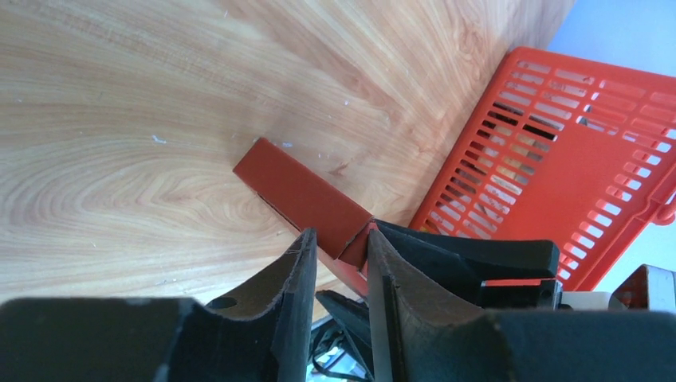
forward gripper travel left to the box at (302, 191)	0.025 meters.
lateral correction for the box at (302, 191)	Left.
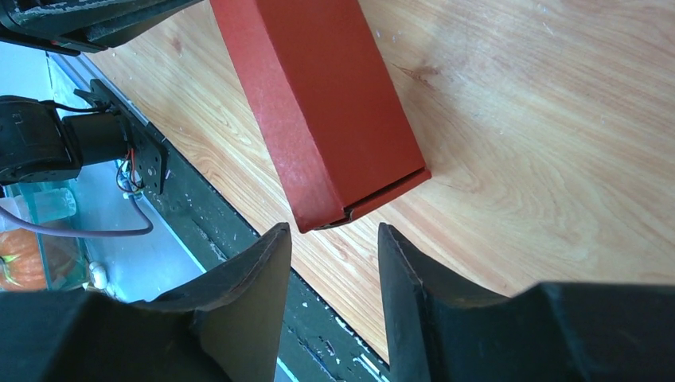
forward gripper travel left to the box at (319, 103)	0.050 meters.
